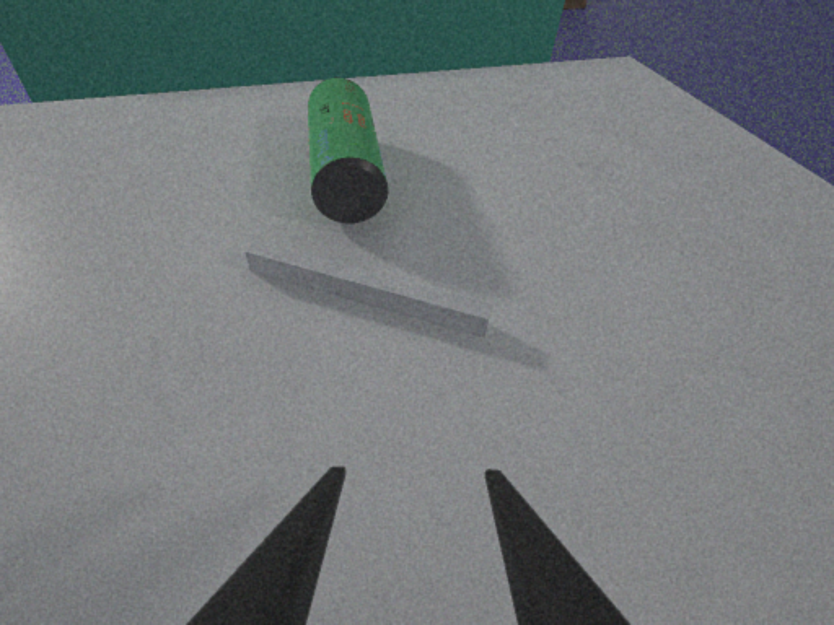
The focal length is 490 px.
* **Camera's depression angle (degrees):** 48
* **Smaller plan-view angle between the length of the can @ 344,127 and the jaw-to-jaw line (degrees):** 79
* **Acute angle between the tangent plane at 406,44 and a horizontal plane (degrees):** 90
